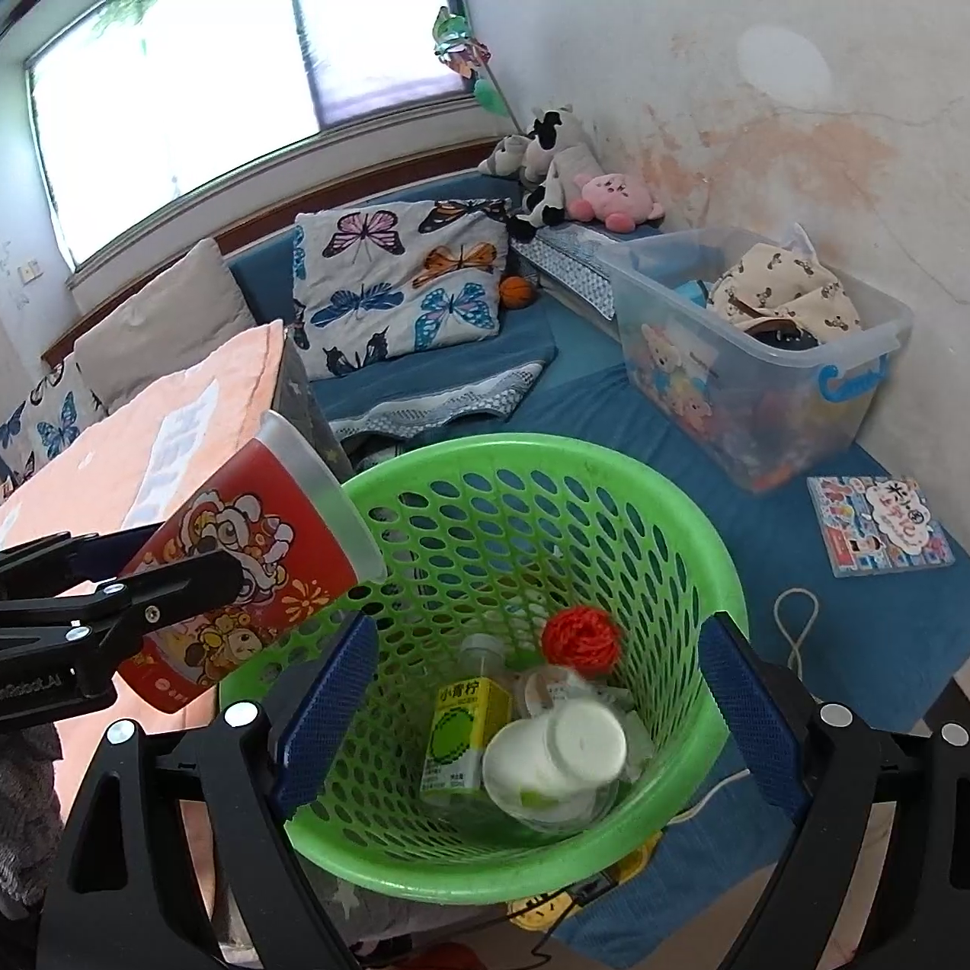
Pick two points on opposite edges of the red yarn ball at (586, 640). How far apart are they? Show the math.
Physical size ≈ 6.2 cm
Endpoints: (545, 624), (621, 654)
Size in pixels = √((621 - 545)² + (654 - 624)²) = 82 px
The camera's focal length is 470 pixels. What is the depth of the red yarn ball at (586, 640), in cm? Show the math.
Distance from the camera = focal length × physical size / size in pixels = 470 × 6.2 / 82 = 35.5 cm
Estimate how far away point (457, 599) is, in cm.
36.5
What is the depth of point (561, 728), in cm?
23.9
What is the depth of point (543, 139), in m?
0.948
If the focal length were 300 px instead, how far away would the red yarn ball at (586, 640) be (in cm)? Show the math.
Distance from the camera = focal length × physical size / size in pixels = 300 × 6.2 / 82 = 22.7 cm
